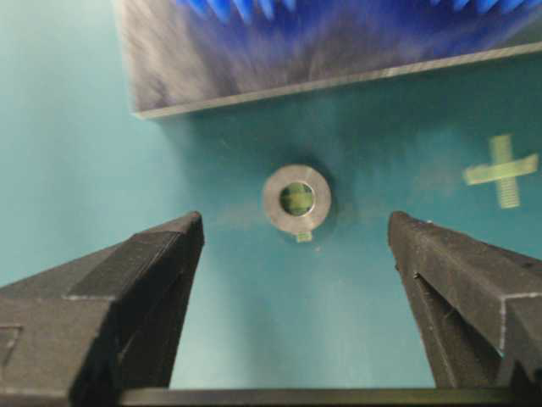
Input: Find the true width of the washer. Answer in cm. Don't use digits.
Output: two centimetres
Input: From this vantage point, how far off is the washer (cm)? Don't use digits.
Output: nineteen centimetres
